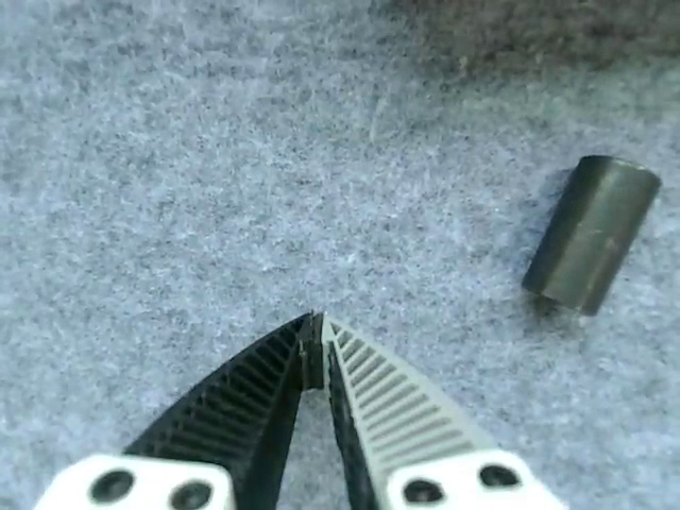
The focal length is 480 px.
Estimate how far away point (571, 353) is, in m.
0.117
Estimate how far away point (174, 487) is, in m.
0.069
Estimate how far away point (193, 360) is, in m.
0.121
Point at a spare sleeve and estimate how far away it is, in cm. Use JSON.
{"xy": [590, 233], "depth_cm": 10.2}
